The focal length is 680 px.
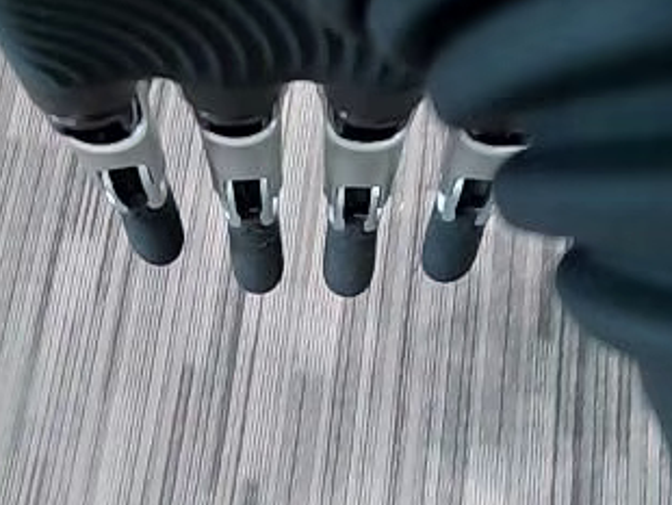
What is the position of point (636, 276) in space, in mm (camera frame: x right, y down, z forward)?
(27, 2, 64)

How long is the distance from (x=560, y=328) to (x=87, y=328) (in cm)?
38.7

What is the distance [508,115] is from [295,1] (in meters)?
0.024

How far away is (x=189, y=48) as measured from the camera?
0.267 feet

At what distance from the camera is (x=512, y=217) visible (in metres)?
0.075

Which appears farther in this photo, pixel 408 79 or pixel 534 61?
pixel 408 79

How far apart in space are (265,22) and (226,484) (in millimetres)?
478

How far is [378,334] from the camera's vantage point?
55.4 centimetres

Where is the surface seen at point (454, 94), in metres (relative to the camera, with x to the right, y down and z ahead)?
(0.011, -0.014, 0.068)

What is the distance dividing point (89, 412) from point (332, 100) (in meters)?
0.482

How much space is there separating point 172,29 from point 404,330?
19.33 inches

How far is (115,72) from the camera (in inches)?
3.38

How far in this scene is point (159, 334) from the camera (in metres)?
0.549

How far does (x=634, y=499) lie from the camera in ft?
1.669

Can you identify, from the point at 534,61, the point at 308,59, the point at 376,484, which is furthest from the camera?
the point at 376,484

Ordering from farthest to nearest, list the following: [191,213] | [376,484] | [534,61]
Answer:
[191,213], [376,484], [534,61]

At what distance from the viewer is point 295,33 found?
0.260 ft

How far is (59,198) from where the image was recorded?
595 millimetres

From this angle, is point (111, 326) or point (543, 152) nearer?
point (543, 152)

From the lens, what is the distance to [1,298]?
1.834 feet

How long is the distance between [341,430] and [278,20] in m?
0.474

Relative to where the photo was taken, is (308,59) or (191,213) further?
(191,213)

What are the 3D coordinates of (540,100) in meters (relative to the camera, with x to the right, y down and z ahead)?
(0.017, -0.012, 0.061)
